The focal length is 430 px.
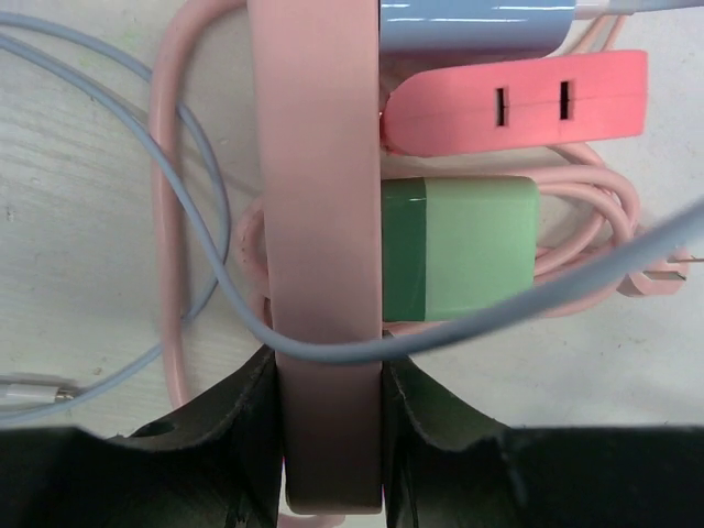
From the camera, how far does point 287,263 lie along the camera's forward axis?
0.10 metres

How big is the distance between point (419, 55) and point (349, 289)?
63 mm

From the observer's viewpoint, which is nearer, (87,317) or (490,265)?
(490,265)

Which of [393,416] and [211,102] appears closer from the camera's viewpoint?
[393,416]

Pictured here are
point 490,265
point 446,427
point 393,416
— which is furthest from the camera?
point 490,265

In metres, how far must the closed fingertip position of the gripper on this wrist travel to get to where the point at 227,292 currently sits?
0.04

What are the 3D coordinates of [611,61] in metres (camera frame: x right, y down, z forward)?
(0.059, -0.048, 0.099)

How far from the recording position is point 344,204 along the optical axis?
0.10 meters

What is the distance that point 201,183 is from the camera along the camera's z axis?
0.14m

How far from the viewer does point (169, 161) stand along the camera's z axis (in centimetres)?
13.9

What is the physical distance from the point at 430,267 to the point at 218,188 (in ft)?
0.26

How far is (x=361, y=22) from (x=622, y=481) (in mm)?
88

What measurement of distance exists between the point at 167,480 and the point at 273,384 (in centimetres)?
5.9

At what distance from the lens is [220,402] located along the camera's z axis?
8.7 centimetres

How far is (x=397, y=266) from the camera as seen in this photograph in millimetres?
115

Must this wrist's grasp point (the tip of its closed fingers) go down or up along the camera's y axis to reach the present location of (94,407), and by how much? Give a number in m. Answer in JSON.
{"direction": "down", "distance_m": 0.030}

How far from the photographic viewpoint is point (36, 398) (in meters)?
0.16

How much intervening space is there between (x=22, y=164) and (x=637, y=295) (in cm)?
25.8

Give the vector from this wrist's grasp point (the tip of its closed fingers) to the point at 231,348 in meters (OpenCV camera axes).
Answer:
(-0.043, 0.008, 0.025)

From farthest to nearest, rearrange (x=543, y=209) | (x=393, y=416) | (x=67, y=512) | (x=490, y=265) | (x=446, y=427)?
1. (x=543, y=209)
2. (x=490, y=265)
3. (x=393, y=416)
4. (x=446, y=427)
5. (x=67, y=512)

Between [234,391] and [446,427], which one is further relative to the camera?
[234,391]

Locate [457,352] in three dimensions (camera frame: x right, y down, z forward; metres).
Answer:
(0.049, 0.043, 0.215)

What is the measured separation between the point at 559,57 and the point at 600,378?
0.23 metres

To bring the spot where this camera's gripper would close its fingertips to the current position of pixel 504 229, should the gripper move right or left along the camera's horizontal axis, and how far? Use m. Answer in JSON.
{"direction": "right", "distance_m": 0.047}

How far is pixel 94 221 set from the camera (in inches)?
5.47

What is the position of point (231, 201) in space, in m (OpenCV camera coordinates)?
(-0.045, -0.023, 0.150)

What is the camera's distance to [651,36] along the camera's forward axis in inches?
7.05
